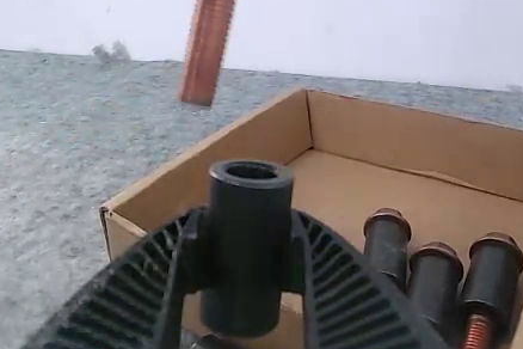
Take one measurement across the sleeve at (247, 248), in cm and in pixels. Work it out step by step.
Actual size ~ 3.8 cm
Opposite edges: (242, 336), (253, 161)
Size in the image = sqrt((253 - 242)**2 + (336 - 161)**2) = 175 px
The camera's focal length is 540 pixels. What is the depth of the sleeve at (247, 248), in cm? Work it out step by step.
Distance from the camera = focal length * actual size / size in the image = 540 * 3.8 / 175 = 11.7 cm
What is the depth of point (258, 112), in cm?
28.8
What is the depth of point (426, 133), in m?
0.28
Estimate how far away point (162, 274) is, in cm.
9.8
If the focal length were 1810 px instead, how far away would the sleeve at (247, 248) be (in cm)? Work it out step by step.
Distance from the camera = focal length * actual size / size in the image = 1810 * 3.8 / 175 = 39.3 cm
